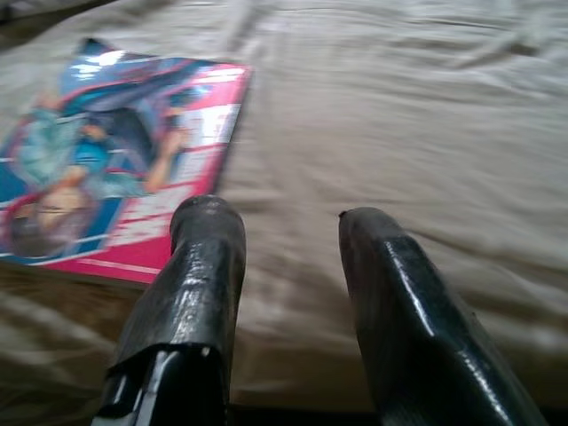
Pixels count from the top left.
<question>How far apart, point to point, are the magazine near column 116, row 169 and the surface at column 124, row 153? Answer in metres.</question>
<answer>0.016 m</answer>
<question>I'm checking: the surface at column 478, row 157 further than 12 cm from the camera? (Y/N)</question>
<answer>Y</answer>
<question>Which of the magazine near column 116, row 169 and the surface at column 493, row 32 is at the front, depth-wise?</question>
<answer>the magazine near column 116, row 169</answer>
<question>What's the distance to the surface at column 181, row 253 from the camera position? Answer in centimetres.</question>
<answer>6.7 cm</answer>
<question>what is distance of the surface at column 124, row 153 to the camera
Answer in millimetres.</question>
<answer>259 mm</answer>
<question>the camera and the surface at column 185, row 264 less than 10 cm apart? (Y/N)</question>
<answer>Y</answer>
